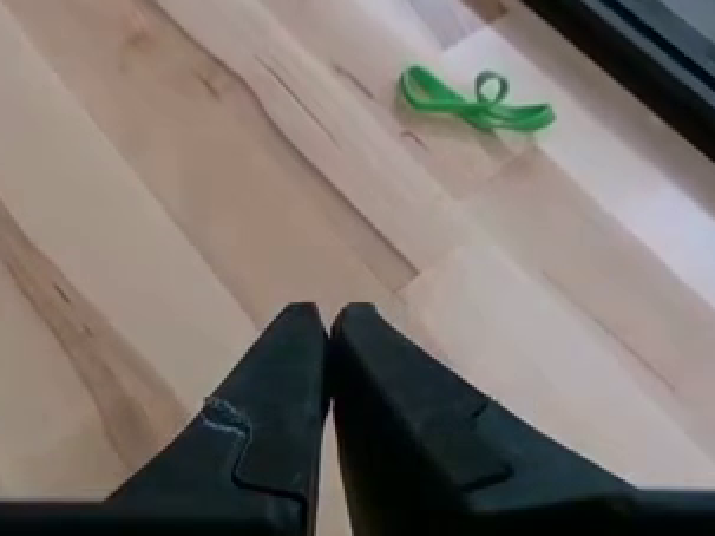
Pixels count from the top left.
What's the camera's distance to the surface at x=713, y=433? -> 0.259m
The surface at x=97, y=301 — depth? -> 0.242m
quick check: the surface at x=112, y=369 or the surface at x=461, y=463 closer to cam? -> the surface at x=461, y=463
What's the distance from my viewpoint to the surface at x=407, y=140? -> 0.291m
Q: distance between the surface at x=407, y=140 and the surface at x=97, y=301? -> 0.128m
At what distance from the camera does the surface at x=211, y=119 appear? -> 0.281m
